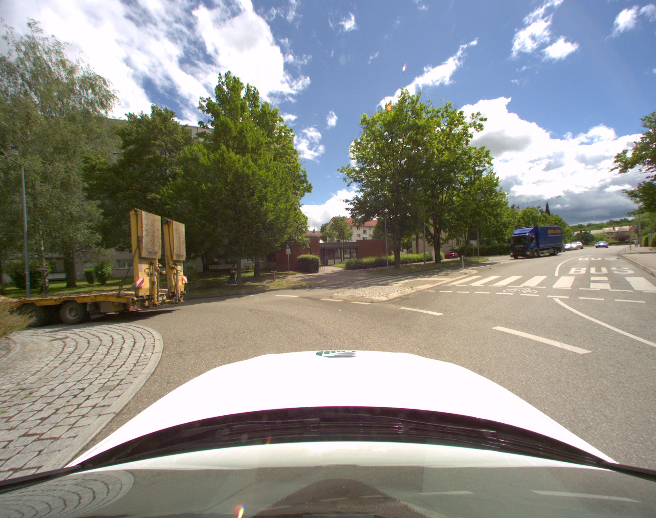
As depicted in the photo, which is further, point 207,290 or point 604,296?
point 207,290

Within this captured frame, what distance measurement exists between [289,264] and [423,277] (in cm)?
1751

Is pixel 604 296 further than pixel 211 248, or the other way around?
pixel 211 248

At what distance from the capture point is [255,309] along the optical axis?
8494mm

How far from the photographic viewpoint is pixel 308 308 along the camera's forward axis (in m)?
8.13

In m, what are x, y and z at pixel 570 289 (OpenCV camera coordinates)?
(8.26, 1.10, 8.55)

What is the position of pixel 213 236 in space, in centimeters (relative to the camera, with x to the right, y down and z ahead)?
(-656, -115, 1358)

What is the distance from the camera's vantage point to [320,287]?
15.0 metres

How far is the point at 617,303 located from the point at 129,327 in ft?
42.4

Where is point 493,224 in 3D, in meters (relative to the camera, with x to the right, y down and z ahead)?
(31.78, -6.37, 48.57)

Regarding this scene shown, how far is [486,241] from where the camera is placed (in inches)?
2238

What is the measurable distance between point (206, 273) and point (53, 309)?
25271 mm

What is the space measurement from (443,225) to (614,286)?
59.0 feet

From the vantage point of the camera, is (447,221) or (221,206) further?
(447,221)

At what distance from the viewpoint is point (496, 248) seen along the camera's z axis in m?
44.3

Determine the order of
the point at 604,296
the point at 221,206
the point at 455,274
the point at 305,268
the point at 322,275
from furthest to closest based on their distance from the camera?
1. the point at 305,268
2. the point at 322,275
3. the point at 455,274
4. the point at 221,206
5. the point at 604,296

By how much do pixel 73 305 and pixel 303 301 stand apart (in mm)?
8930

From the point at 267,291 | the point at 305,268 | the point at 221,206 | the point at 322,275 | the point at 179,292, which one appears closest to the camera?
the point at 179,292

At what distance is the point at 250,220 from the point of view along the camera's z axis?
13898mm

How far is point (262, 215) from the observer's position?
13.9m

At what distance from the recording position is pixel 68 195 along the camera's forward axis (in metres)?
18.2

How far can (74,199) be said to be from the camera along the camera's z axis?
18.4 meters

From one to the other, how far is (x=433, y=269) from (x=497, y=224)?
36526 mm
